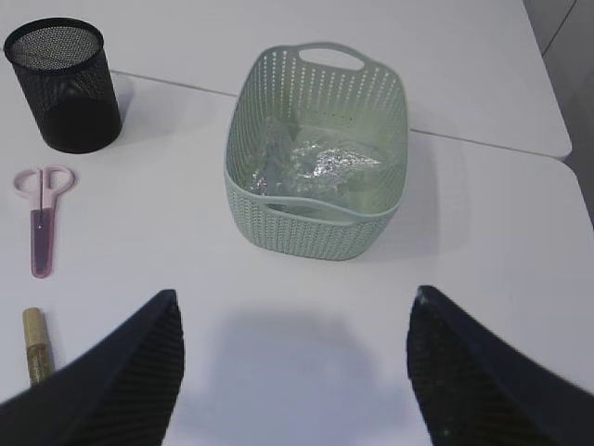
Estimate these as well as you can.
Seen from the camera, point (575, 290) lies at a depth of 43.1 centimeters.
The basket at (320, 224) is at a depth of 35.8 centimeters.
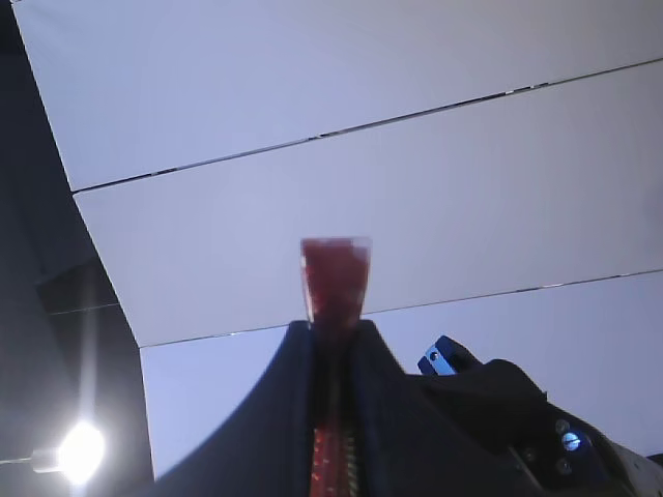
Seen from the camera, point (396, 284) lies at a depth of 86.9 centimeters.
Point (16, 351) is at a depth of 188.7 centimeters.
